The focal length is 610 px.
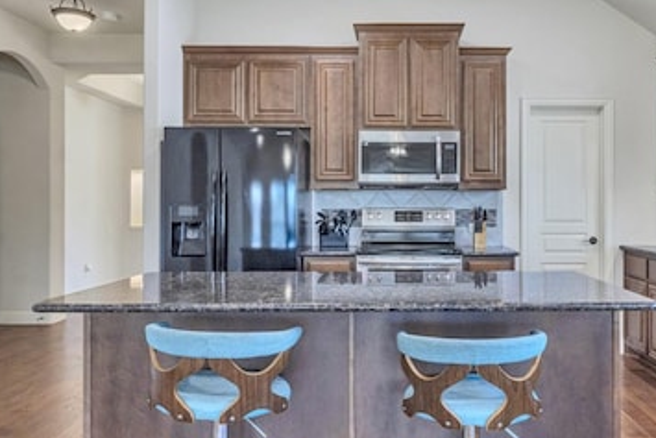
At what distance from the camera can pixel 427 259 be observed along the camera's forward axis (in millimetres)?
4344

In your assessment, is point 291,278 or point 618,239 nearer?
point 291,278

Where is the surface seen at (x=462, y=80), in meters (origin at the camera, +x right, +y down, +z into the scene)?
(1.05, -1.07, 4.55)

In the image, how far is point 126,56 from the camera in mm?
6335

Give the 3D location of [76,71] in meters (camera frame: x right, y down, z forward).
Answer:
(-2.59, -1.56, 6.58)

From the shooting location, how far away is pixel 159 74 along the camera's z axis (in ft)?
14.1

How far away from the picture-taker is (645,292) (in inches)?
169

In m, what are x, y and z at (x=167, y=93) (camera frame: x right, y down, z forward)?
(-1.12, -0.90, 4.42)

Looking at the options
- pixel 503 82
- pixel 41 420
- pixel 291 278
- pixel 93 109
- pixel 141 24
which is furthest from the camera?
pixel 93 109

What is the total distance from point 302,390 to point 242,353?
0.58 metres

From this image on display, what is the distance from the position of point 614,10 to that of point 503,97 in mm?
1293

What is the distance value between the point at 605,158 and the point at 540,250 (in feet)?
3.07

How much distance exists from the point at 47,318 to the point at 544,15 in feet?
18.4

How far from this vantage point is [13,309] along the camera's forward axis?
6548mm

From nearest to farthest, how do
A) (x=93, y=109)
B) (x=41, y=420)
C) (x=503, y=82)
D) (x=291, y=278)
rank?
(x=291, y=278), (x=41, y=420), (x=503, y=82), (x=93, y=109)

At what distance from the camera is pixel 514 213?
15.9ft

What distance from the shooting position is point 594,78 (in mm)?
4765

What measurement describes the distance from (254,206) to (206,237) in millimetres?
376

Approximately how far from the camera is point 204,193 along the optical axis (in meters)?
4.19

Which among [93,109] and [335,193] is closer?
[335,193]

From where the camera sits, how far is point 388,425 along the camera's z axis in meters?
2.43

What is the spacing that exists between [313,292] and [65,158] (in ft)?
16.6
